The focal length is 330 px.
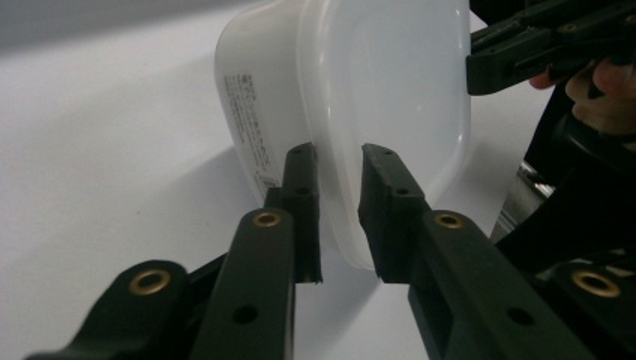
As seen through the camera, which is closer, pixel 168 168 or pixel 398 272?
pixel 398 272

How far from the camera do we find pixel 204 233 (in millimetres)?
156

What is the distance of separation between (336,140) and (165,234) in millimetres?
94

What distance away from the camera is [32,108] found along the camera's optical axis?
0.151m

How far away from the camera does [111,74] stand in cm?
17.7

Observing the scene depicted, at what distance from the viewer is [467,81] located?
17.7cm

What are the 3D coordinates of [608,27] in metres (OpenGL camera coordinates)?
(0.137, 0.072, -0.153)

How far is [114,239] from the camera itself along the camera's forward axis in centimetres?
13.9

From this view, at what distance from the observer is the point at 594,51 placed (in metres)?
0.157

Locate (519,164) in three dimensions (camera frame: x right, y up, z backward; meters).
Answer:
(0.197, 0.016, -0.317)

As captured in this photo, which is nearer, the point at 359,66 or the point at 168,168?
the point at 359,66

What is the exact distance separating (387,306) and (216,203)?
4.25 inches

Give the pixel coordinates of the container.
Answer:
(375,90)

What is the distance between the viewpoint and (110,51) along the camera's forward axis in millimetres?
183

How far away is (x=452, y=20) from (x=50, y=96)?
202 mm

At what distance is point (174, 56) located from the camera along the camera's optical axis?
20.1 cm

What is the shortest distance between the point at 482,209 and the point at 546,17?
137 millimetres
